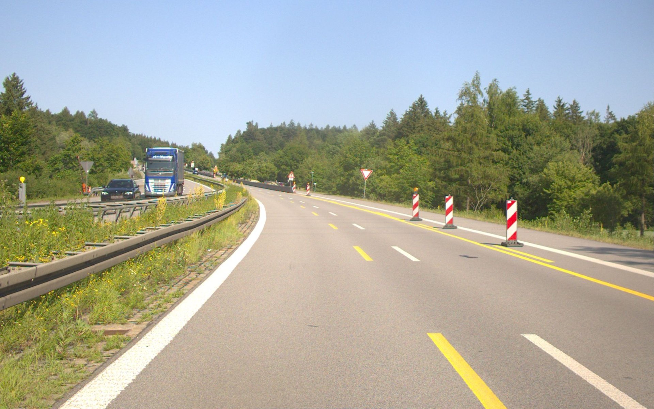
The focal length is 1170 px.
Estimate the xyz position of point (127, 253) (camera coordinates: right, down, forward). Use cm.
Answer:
(-259, 69, 1532)

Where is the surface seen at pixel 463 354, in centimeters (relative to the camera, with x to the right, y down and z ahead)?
(130, 143, 1089)

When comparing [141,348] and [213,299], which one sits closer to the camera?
[141,348]

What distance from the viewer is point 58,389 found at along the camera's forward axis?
8831 mm

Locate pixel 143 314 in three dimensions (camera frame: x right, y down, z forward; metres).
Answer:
(-2.18, 1.36, 14.01)

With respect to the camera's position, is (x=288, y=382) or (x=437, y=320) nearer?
(x=288, y=382)

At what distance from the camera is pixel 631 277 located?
19.9 meters

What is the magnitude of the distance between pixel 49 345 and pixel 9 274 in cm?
107

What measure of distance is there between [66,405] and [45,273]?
2536mm

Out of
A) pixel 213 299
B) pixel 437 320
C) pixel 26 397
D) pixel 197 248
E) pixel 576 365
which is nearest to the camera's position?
pixel 26 397

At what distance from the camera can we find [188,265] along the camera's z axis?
811 inches

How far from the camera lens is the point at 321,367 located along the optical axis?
10086mm

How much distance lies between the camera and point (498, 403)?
27.4 feet

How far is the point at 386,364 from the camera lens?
10242mm

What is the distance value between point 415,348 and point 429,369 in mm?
1318

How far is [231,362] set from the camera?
10.4 meters

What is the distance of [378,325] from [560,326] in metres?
2.03

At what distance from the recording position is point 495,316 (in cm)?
1409

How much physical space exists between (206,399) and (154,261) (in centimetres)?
956

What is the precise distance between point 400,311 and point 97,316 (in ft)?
12.5

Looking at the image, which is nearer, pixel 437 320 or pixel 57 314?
pixel 57 314

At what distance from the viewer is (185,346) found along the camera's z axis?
37.7 ft

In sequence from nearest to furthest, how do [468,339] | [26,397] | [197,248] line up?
[26,397] → [468,339] → [197,248]
